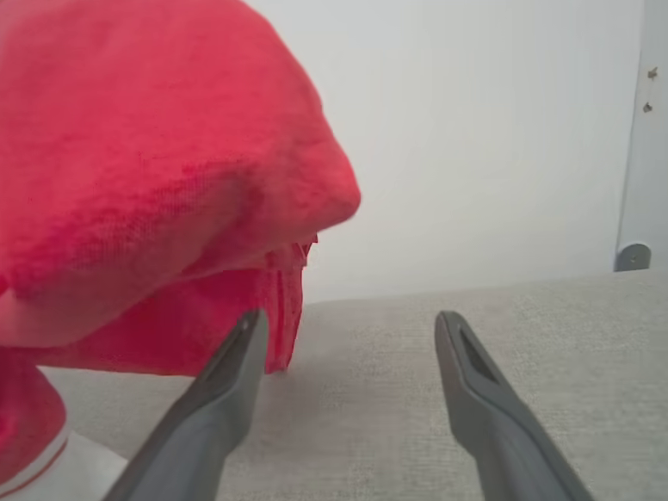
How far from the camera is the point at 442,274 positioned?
0.561 meters

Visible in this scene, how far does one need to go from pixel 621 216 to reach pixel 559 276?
0.345 ft

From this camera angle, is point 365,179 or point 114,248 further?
point 365,179

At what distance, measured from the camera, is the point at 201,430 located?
0.237ft

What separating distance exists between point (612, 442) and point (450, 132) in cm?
38.1

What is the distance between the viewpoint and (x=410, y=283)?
1.877 feet

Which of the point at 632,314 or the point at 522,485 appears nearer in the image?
the point at 522,485

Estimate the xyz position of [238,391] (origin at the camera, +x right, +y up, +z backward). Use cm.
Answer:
(-1.9, -2.8, -8.4)

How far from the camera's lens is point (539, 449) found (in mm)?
65

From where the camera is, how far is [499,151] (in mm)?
498

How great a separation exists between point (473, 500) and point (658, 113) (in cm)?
52.0

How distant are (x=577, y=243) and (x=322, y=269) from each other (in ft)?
1.081

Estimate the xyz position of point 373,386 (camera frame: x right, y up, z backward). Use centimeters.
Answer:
(2.5, -8.6, -26.1)

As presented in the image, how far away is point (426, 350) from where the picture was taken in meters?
0.287

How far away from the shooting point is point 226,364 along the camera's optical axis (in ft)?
0.293

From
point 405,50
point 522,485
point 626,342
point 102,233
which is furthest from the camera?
point 405,50

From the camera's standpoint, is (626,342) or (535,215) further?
(535,215)

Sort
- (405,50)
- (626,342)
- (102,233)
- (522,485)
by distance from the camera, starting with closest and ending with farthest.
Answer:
(522,485), (102,233), (626,342), (405,50)

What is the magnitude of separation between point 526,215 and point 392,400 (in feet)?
1.206

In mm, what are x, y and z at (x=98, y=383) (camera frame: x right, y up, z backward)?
(-188, -106, -334)

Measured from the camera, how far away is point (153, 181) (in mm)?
90

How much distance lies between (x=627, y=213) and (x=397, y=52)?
360 millimetres

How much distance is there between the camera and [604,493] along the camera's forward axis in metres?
0.169
